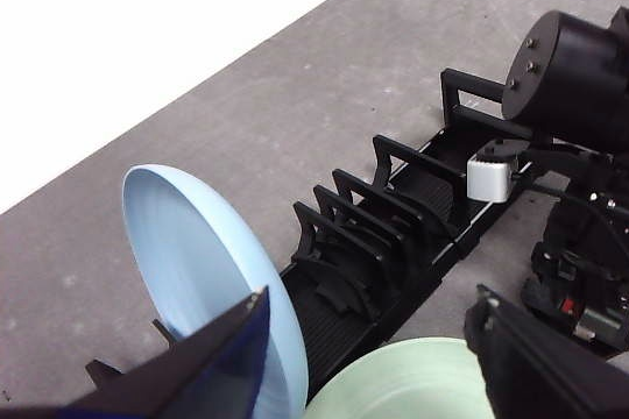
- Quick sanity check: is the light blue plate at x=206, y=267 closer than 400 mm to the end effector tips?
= yes
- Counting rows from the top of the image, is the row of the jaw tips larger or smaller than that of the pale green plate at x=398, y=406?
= smaller
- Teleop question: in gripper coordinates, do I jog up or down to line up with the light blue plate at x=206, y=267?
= down
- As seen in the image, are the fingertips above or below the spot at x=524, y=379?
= above
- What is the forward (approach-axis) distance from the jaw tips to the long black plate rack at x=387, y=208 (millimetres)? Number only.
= 277
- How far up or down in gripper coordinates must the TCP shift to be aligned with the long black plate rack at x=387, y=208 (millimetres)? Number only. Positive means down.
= 84
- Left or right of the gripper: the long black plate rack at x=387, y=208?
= right
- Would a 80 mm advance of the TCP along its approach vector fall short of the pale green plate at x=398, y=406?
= yes
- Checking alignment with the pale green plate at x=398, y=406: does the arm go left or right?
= right
